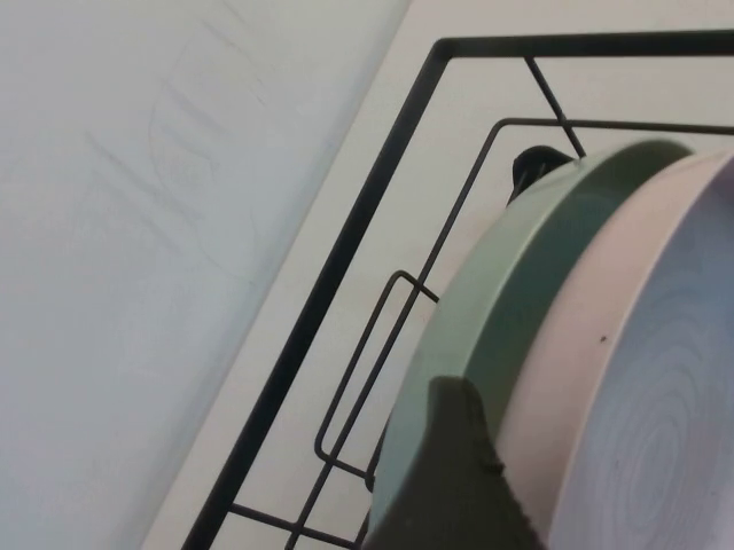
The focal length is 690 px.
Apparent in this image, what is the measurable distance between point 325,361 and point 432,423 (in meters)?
0.367

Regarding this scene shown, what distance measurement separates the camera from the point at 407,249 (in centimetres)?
45.5

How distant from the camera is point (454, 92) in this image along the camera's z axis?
49.0 centimetres

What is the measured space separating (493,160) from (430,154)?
54mm

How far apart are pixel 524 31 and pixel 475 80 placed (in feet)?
0.148

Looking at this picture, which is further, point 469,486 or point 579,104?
point 579,104

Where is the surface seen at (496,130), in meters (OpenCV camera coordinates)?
(0.087, -0.099, 0.445)

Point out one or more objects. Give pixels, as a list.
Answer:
- pink plate [642, 379]

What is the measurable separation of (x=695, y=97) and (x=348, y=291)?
0.774ft

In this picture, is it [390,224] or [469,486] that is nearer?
[469,486]

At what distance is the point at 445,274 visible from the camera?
42.8 centimetres

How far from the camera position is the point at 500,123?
44.3 cm

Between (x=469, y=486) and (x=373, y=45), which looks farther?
(x=373, y=45)

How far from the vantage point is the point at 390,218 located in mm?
476

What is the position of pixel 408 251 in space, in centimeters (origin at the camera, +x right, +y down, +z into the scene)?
(3.2, -2.1, 45.3)

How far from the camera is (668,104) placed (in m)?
0.379

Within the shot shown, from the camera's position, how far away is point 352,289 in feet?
1.548

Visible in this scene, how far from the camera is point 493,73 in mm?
473
